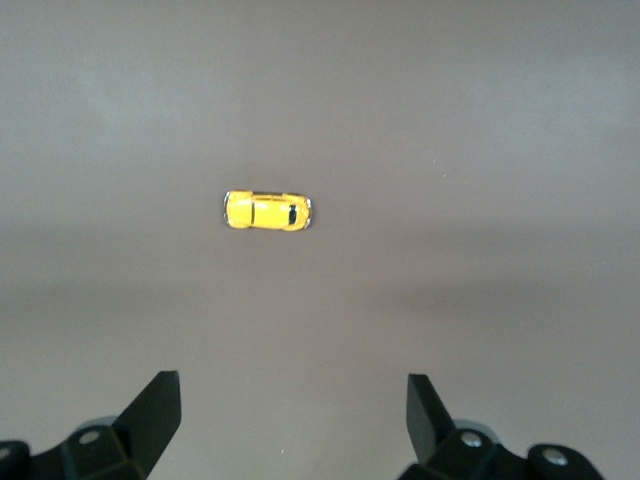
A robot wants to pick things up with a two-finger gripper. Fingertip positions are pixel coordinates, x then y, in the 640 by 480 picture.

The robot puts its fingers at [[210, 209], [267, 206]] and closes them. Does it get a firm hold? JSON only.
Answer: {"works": false, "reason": "finger_hits_object"}

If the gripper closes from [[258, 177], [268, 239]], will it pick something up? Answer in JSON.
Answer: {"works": true}

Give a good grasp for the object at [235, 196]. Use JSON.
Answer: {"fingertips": [[267, 233], [268, 185]]}

